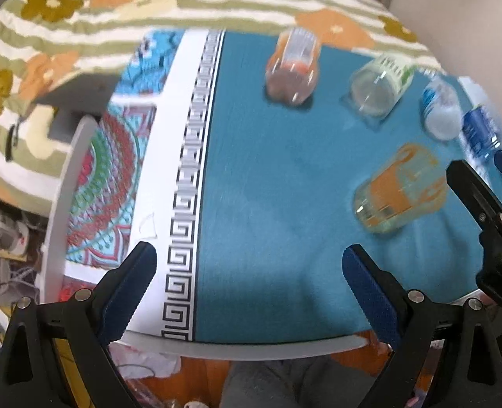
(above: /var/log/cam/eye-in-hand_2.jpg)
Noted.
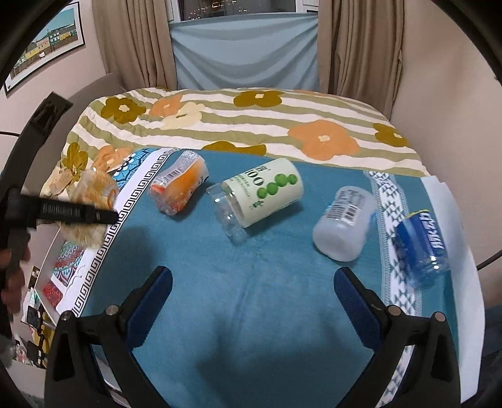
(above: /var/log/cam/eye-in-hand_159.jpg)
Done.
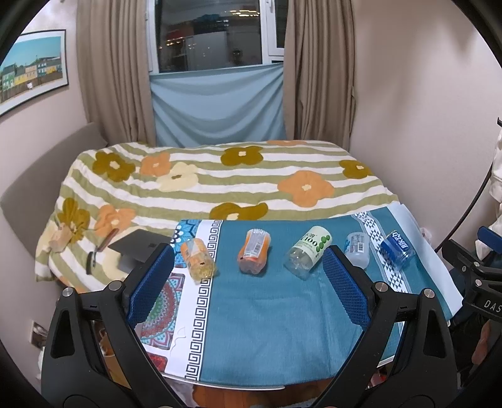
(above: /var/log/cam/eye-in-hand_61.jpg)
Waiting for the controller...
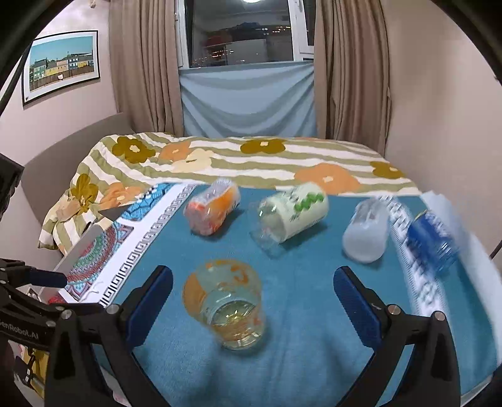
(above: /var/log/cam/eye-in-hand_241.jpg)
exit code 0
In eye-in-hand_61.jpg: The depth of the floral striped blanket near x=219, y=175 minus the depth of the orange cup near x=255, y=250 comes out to 670 mm.
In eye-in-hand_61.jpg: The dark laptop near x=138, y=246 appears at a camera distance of 597 mm.
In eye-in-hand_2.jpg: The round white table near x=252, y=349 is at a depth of 166 mm.
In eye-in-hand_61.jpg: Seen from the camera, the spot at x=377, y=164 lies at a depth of 1122 mm.
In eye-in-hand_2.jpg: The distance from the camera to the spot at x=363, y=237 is 219 mm.
